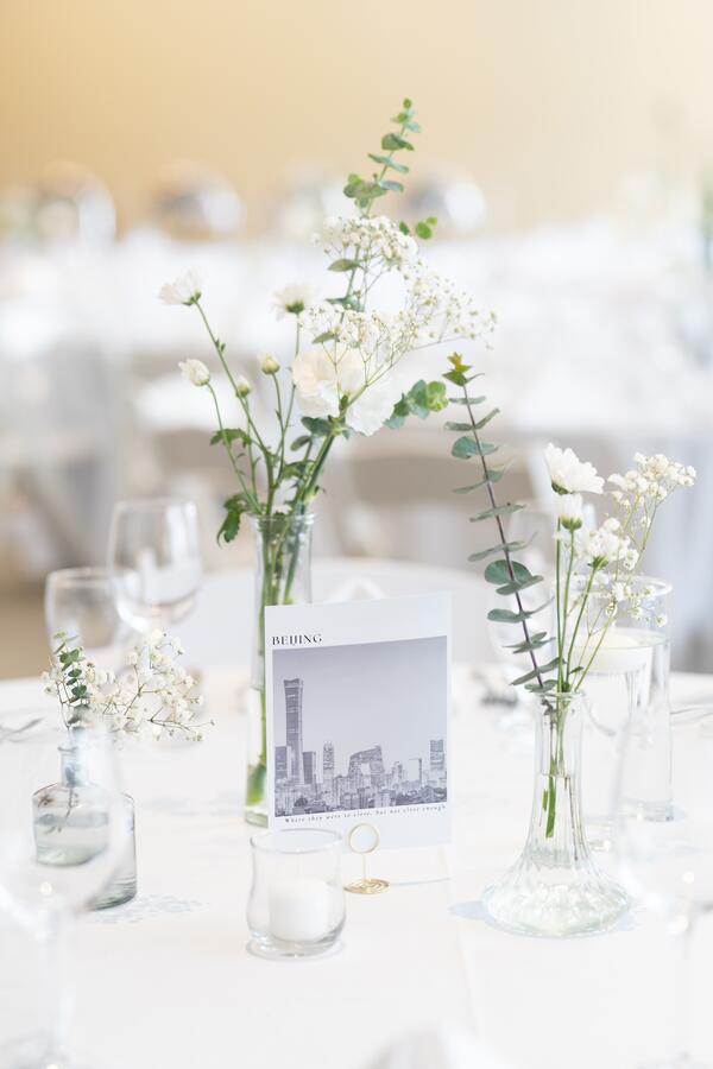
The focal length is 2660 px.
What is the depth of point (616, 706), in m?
1.926
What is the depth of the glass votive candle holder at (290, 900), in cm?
171.6
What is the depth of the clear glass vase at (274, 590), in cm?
194.9
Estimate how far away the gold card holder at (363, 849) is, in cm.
186.1
